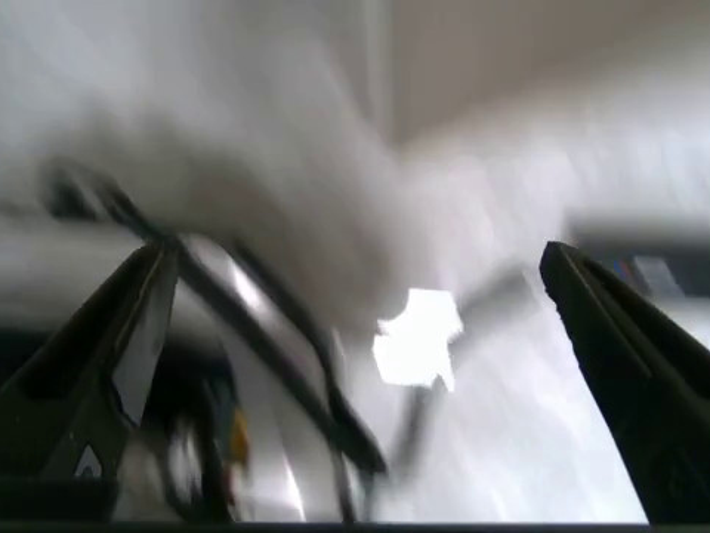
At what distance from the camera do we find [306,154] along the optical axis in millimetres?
648

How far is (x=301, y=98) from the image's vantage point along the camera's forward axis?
63.1 centimetres

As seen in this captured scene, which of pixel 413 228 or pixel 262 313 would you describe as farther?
pixel 413 228

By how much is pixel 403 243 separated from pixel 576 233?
22.9 centimetres

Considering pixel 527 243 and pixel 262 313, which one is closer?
pixel 262 313

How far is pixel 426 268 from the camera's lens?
0.676 m

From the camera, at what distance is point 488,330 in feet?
2.250

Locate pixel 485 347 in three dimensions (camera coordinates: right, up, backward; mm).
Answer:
(185, -114, -692)

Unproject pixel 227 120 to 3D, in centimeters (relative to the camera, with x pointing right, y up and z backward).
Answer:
(-17.1, 19.5, -63.4)

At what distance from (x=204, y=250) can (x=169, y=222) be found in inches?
9.81

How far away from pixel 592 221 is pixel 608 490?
0.416 meters

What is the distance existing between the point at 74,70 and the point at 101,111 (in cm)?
6.1

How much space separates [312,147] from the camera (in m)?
0.646

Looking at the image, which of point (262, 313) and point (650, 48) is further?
point (650, 48)

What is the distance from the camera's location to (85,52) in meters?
0.610

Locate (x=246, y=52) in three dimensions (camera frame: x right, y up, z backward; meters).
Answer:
(-0.141, 0.279, -0.617)

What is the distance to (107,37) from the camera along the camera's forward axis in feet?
1.990

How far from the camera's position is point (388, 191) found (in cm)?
65.9

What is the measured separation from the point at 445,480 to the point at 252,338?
449 mm

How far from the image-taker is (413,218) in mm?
666

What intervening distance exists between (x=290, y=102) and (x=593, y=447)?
0.659 metres
